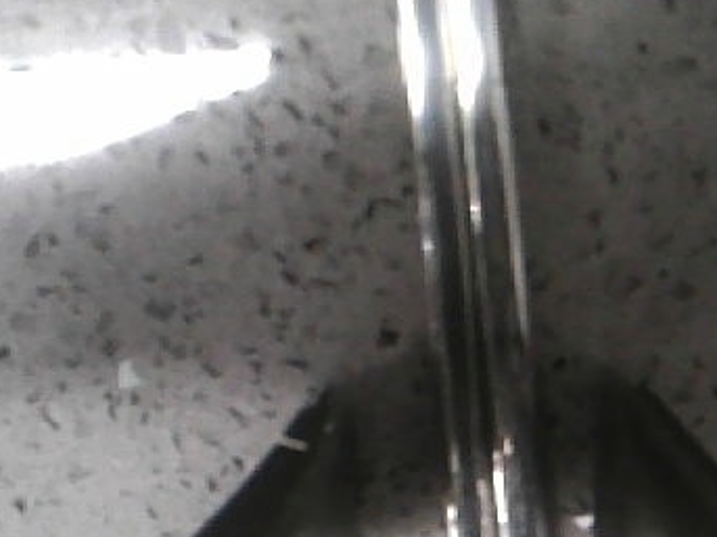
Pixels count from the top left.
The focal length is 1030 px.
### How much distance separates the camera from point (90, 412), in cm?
Looks like 12.4 centimetres.

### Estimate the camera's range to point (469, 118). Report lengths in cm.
Estimated at 10.7 centimetres.

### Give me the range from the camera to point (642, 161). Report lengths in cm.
Roughly 10.9 centimetres.

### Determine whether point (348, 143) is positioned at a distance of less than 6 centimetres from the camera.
no

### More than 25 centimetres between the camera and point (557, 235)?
no

